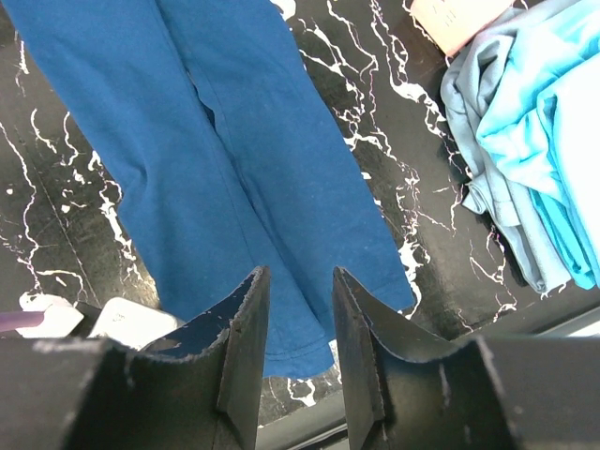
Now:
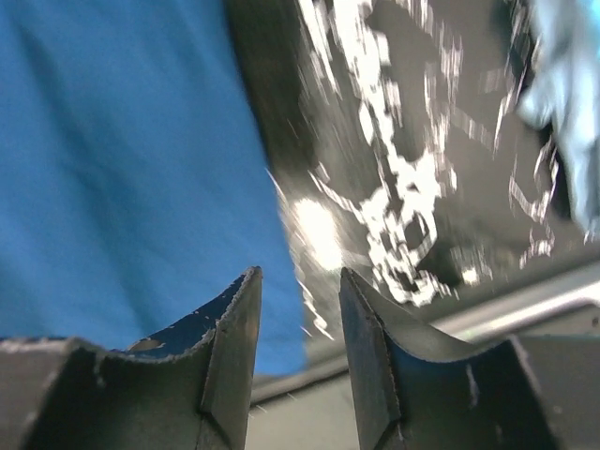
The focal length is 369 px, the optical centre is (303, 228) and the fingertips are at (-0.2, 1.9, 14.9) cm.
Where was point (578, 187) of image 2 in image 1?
[520, 258]
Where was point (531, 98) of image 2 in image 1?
[470, 195]
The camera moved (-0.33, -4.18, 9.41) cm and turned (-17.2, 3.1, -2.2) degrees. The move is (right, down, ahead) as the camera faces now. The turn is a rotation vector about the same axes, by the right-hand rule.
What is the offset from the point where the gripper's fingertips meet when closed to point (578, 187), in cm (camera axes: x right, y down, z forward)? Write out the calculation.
In image 1: (520, 258)
Lens distortion: small
Without the rotation = (520, 258) rotated by (17.2, -3.1, 2.2) degrees = (498, 155)
Shift in x = 498 − 578 = -80 px
Pixels from centre = 498 − 303 = 195 px
Depth = (focal length × move right − pixels from centre × move ahead) ÷ shift = (369 × (-0.33) − 195 × 9.41) ÷ (-80) = (-121.77 − 1834.95) ÷ (-80) = -1956.72 ÷ (-80) = 24.5 cm
Right of the camera ≈ 18.6 cm
Down from the camera ≈ -2.8 cm
From the fingertips = (right, down, depth) − fingertips = (18.6, -2.8, 24.5) − (-0.2, 1.9, 14.9) = (18.8, -4.7, 9.6) cm
Would closing now pinch that exact spot? no
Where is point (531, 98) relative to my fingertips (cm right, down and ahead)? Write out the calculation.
In image 1: (470, 195)
Lens distortion: small
Without the rotation = (470, 195) rotated by (17.2, -3.1, 2.2) degrees = (461, 86)
Shift in x = 461 − 531 = -70 px
Pixels from centre = 461 − 303 = 158 px
Depth = (focal length × move right − pixels from centre × move ahead) ÷ shift = (369 × (-0.33) − 158 × 9.41) ÷ (-70) = (-121.77 − 1486.78) ÷ (-70) = -1608.55 ÷ (-70) = 23.0 cm
Right of the camera ≈ 14.4 cm
Down from the camera ≈ -8.2 cm
From the fingertips = (right, down, depth) − fingertips = (14.4, -8.2, 23.0) − (-0.2, 1.9, 14.9) = (14.6, -10.1, 8.1) cm
Would closing now pinch that exact spot? no
